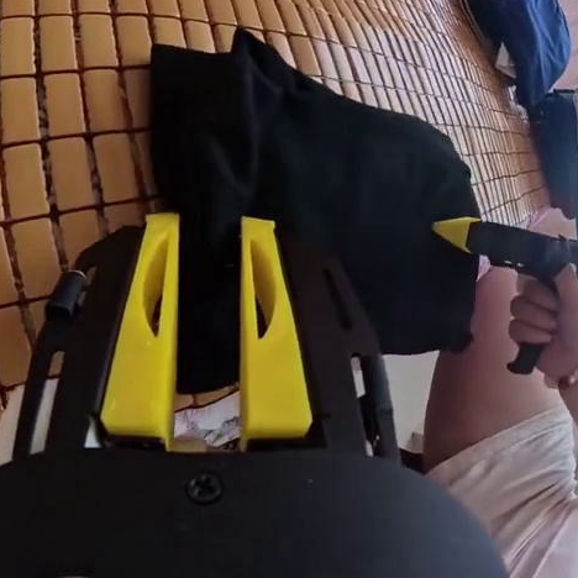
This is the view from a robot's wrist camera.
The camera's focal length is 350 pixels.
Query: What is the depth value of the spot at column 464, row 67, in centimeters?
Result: ~45.3 centimetres
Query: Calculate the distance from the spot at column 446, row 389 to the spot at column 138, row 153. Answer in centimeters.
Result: ~44.3 centimetres
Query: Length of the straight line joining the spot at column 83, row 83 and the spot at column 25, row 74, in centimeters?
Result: ~3.2 centimetres
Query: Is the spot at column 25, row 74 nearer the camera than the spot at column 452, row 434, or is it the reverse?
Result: The spot at column 25, row 74
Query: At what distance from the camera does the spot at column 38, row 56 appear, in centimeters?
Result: ~12.0 centimetres
